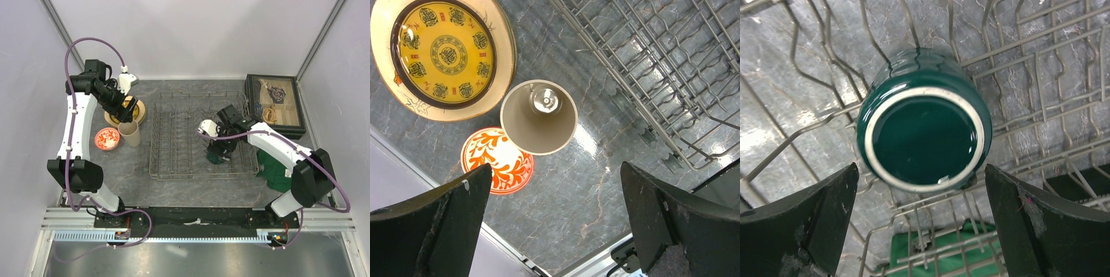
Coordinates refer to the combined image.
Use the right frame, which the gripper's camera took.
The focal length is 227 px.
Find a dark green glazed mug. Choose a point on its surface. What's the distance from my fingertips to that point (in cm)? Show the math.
Where the fingertips would meet: pixel (921, 170), depth ≈ 14.9 cm
Dark green glazed mug: pixel (925, 141), depth ≈ 13.3 cm
Ahead = object depth - fingertip depth = 13.3 - 14.9 = -1.6 cm
Right of the fingertips ≈ 0.3 cm
Down from the fingertips ≈ -1.9 cm
Total distance = sqrt(ahead^2 + right^2 + down^2) = sqrt((-1.6)^2 + 0.3^2 + (-1.9)^2) = 2.5 cm
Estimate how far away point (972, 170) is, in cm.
14.3
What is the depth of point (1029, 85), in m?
0.220
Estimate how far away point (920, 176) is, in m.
0.142
